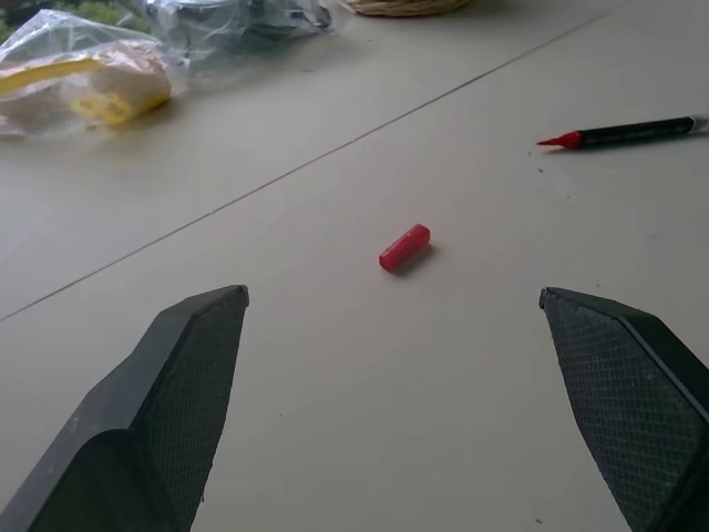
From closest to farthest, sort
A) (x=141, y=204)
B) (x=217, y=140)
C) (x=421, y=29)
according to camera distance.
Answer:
(x=141, y=204)
(x=217, y=140)
(x=421, y=29)

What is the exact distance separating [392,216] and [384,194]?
23 millimetres

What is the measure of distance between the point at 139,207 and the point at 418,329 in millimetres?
211

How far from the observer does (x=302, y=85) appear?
40.6 centimetres

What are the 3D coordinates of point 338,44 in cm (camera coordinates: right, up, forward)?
(-1.7, 24.0, 46.7)

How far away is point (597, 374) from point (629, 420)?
0.036 feet

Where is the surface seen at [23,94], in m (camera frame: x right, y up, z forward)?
(-0.290, 0.153, 0.380)

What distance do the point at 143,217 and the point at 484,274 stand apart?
8.65 inches

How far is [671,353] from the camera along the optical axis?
0.069 metres

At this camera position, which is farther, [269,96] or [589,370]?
[269,96]

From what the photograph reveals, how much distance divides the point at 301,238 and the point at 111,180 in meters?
0.173

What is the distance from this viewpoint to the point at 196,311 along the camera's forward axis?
0.078 meters

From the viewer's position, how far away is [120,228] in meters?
0.284

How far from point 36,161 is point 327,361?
1.069 feet

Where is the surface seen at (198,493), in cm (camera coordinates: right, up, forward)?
(-2.6, -3.8, 7.4)

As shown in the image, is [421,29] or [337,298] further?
[421,29]

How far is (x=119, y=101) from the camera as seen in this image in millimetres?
383

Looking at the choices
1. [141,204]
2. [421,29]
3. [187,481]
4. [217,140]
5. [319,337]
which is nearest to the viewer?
[187,481]

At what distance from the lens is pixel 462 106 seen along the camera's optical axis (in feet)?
1.160

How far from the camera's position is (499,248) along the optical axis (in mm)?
239

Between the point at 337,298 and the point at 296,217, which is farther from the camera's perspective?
the point at 296,217

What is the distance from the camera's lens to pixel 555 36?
17.07 inches

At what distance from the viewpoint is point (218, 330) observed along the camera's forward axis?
0.085m
